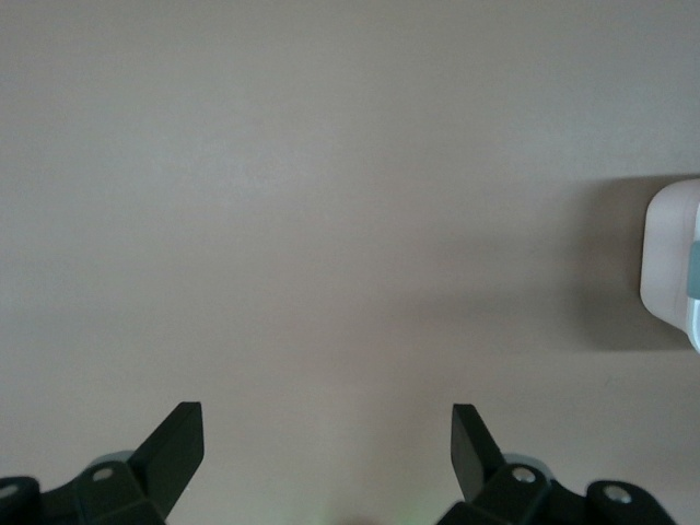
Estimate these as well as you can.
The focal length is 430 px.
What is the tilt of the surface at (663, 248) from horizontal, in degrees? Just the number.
81
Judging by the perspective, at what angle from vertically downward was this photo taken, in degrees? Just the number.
9
